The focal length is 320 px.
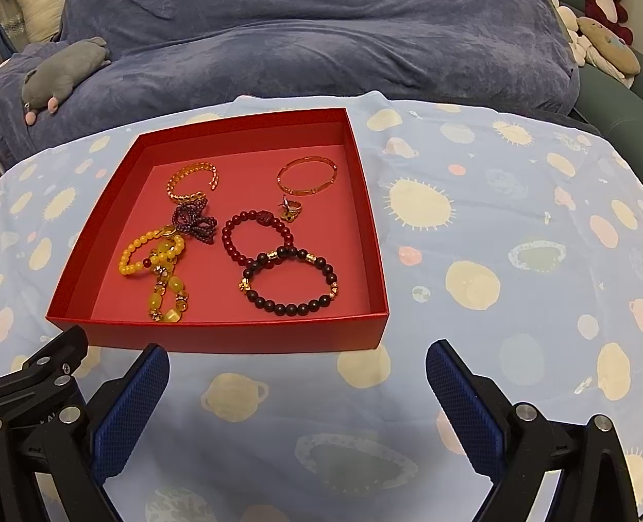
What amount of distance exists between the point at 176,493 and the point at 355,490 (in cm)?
11.1

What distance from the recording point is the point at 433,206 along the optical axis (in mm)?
282

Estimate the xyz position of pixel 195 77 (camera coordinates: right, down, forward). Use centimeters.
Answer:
(-34.2, -51.4, 73.4)

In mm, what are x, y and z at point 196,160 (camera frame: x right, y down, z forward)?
(-146, -119, 342)

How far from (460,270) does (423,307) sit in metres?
0.049

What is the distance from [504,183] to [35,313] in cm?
51.3

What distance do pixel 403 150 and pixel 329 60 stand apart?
0.587 meters

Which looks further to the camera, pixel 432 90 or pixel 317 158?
pixel 432 90

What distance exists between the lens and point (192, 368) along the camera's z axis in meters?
0.199

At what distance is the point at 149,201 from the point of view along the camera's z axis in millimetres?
306

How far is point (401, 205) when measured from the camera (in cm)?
28.2

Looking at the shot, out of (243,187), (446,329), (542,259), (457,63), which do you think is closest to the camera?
(446,329)

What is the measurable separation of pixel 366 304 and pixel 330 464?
0.366ft

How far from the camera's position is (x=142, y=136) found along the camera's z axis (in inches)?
12.14

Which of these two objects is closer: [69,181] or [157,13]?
[69,181]

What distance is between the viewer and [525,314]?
211mm

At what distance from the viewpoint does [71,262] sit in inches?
7.95

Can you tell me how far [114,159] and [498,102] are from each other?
101.4cm

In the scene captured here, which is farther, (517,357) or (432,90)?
(432,90)

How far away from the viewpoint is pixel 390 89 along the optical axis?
0.786m

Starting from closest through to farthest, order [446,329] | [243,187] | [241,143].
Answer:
[446,329], [243,187], [241,143]

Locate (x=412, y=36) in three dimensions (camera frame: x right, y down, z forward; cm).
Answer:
(29.3, -68.4, 77.5)

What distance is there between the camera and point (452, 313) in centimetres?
21.8
